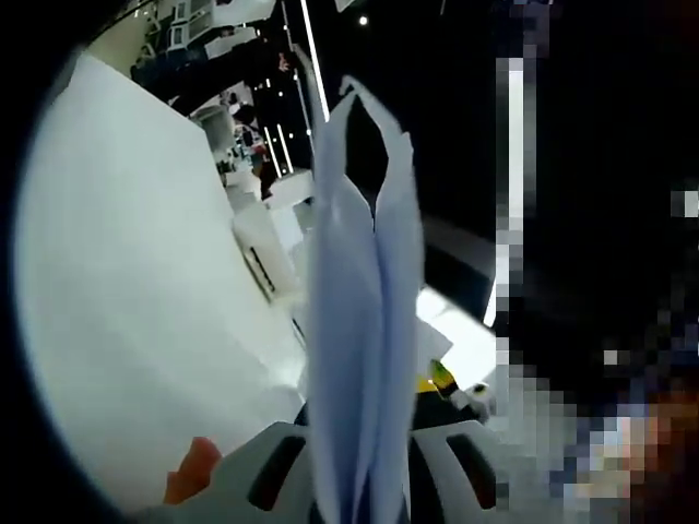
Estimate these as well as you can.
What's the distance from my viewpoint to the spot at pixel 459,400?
Approx. 0.30 m
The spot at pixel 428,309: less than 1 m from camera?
No
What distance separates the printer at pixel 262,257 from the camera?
Approx. 0.83 m
